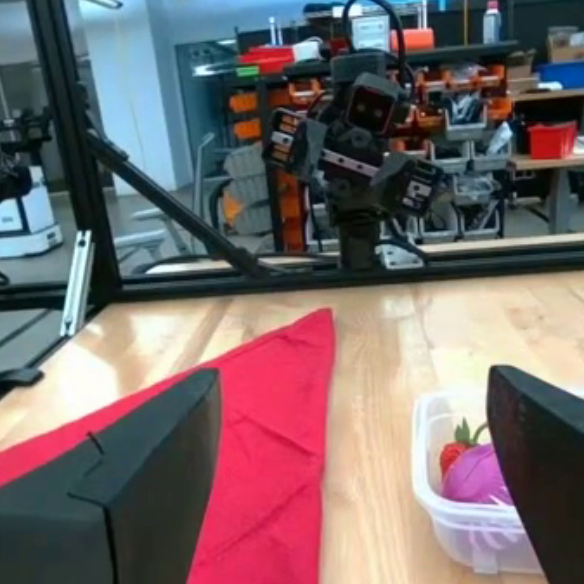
Q1. How far do I need to slide sideways to line up with the red cloth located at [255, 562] in m?
A1. 0.035 m to the left

Q2. What distance is the red toy strawberry located at [456, 447] from the robot's fingertips in m?
A2. 0.266 m

Q3. how far in front of the tool tip is the red cloth, along the approach
(Unit: m)
A3. 0.144 m

